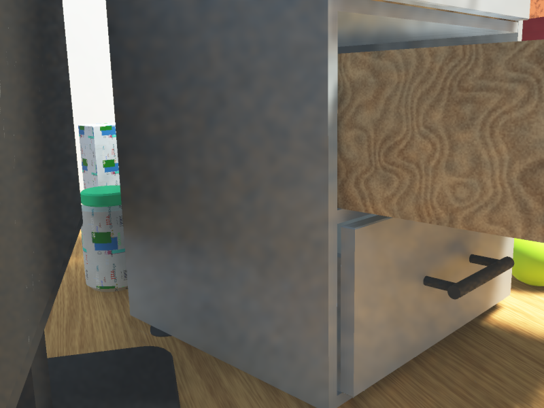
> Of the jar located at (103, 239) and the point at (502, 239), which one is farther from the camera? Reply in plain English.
Between the point at (502, 239) and the jar located at (103, 239), the object deeper in the scene is the jar located at (103, 239).
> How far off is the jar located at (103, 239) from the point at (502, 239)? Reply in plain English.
The straight-line distance between the point at (502, 239) and the jar located at (103, 239) is 43.2 cm.
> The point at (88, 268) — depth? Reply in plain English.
The depth of the point at (88, 268) is 66.7 cm.
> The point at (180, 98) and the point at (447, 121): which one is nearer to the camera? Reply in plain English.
The point at (180, 98) and the point at (447, 121) differ in depth, and the closer of them is the point at (447, 121).
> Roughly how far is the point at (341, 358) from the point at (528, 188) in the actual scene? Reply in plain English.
The point at (341, 358) and the point at (528, 188) are 18.6 cm apart.
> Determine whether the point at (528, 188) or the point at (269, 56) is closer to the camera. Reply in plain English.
In the depth comparison of the point at (528, 188) and the point at (269, 56), the closer one is the point at (528, 188).
